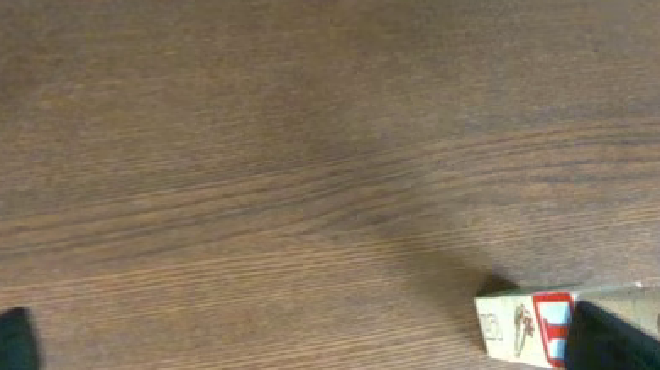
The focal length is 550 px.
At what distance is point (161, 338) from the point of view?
27.3cm

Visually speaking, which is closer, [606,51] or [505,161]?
[505,161]

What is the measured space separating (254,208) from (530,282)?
0.156 m

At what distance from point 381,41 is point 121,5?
15.3 centimetres

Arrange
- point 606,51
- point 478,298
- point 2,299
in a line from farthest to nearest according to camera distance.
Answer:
point 606,51
point 478,298
point 2,299

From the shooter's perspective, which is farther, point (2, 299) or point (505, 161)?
point (505, 161)

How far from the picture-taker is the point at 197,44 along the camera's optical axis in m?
0.306

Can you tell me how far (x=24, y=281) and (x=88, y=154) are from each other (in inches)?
2.75

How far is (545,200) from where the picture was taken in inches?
12.65

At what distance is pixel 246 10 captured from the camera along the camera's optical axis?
1.034ft

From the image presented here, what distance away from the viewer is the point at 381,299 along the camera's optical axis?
0.294 metres

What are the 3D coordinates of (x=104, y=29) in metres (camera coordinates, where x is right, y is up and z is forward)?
(-0.128, 0.088, 0.299)

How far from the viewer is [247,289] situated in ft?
0.932

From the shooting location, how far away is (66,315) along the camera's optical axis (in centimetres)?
26.7

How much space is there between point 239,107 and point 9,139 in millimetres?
122

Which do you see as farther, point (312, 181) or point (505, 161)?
point (505, 161)

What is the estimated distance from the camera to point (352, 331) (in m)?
0.288

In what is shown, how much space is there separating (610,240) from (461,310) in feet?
0.325

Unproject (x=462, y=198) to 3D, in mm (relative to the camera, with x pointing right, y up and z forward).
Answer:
(74, -7, 313)

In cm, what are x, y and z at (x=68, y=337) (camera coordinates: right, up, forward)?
(-12.7, -7.4, 26.5)

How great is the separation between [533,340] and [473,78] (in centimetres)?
15.3

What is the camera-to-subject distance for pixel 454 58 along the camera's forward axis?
1.085ft

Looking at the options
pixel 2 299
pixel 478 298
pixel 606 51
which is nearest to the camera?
pixel 2 299
